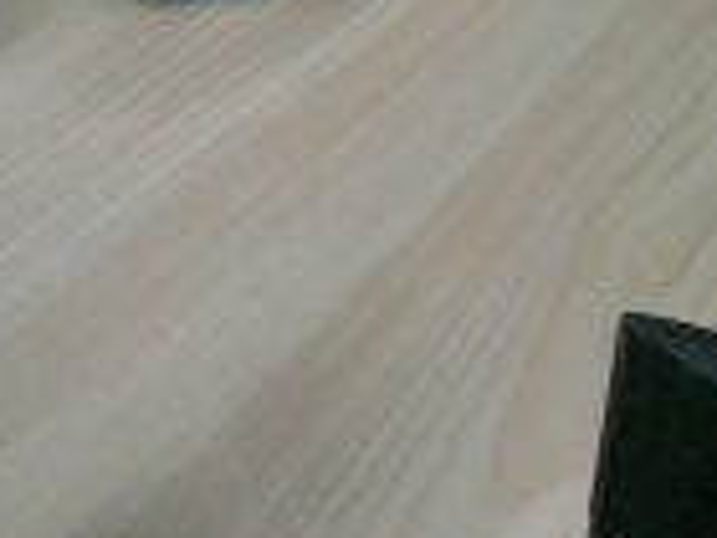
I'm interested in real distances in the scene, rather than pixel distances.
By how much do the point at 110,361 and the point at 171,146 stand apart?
0.132 ft

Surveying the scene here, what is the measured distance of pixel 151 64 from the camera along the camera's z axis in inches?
7.22

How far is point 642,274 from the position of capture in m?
0.205

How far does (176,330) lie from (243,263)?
0.66 inches

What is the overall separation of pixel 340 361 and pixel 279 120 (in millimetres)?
44

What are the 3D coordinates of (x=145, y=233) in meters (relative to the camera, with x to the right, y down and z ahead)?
(-0.032, -0.005, 0.167)

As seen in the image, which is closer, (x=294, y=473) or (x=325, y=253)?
(x=294, y=473)

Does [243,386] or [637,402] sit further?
[243,386]

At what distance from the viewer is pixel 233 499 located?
151mm

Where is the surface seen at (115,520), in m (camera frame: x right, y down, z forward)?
(-0.032, 0.033, 0.143)

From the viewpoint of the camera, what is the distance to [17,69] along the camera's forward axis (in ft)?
0.565

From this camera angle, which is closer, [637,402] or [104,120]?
[637,402]

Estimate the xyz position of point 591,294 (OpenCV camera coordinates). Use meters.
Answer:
(0.038, 0.005, 0.198)

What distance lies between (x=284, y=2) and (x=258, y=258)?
0.182 feet

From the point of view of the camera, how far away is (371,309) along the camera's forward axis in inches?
6.98

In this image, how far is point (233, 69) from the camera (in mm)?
190

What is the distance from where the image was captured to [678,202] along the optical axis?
0.218m

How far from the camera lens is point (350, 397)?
0.167m

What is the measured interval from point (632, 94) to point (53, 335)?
128 mm

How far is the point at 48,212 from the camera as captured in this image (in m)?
0.162

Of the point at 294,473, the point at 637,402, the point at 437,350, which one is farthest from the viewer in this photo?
the point at 437,350

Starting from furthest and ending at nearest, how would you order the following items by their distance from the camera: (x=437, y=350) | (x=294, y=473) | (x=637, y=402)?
(x=437, y=350)
(x=294, y=473)
(x=637, y=402)

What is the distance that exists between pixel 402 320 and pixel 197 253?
34 millimetres
